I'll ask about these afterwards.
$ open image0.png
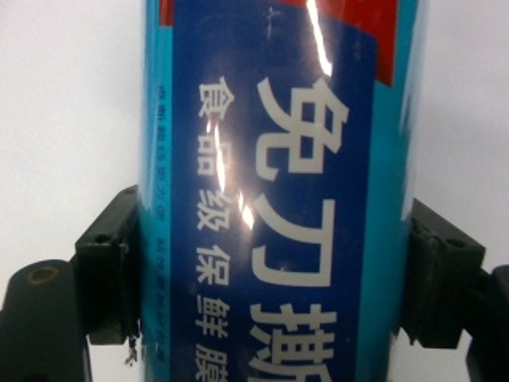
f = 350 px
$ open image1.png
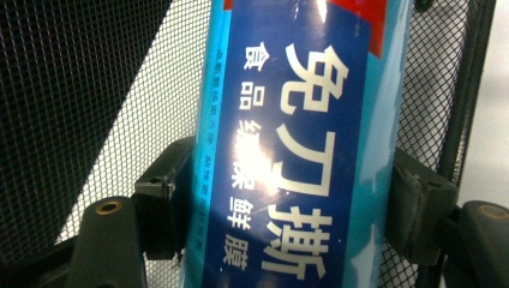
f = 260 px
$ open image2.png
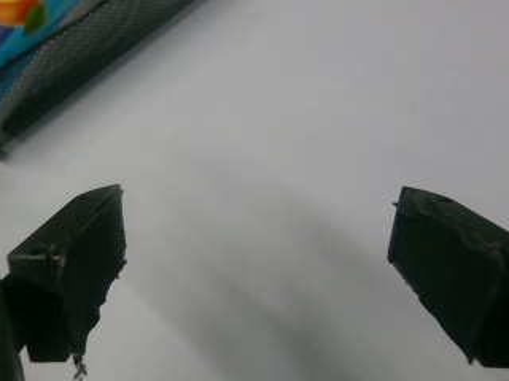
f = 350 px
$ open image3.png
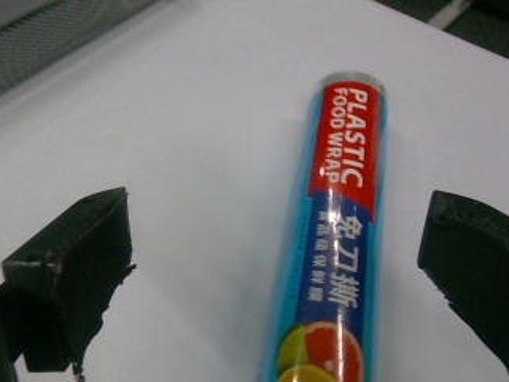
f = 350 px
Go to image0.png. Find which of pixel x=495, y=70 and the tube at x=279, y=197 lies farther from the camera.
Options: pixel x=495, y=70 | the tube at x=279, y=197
pixel x=495, y=70
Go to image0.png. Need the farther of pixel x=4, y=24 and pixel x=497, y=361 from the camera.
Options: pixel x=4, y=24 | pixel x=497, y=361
pixel x=4, y=24
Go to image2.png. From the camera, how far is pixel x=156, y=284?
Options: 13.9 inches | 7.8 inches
7.8 inches
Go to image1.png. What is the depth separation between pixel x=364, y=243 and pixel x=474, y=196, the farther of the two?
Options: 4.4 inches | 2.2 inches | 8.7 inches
2.2 inches
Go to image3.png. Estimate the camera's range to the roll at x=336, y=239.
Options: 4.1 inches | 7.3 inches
7.3 inches
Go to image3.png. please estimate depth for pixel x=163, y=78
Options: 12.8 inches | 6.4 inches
12.8 inches
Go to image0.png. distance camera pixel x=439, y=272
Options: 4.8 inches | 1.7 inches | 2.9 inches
2.9 inches
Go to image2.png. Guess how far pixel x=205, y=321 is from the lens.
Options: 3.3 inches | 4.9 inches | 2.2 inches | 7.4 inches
7.4 inches
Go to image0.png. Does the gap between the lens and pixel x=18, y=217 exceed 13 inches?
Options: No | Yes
No
